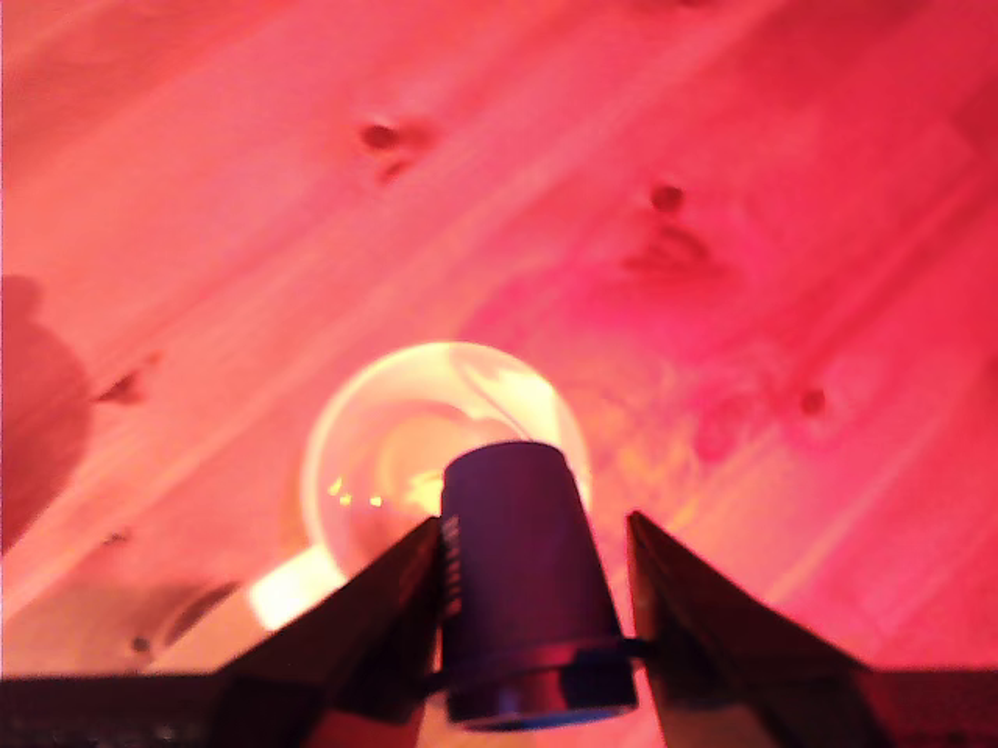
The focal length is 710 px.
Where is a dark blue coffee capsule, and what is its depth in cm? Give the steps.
Pixel: (527, 600)
Edges: (443, 598), (603, 573)
Span in pixels = sqrt((603 - 443)^2 + (598 - 573)^2) = 162 px
True span: about 2.5 cm
Distance = focal length * true span / span in pixels = 710 * 2.5 / 162 = 11.0 cm
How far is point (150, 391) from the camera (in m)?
0.28
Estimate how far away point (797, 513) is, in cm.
29.1
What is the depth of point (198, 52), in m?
0.32
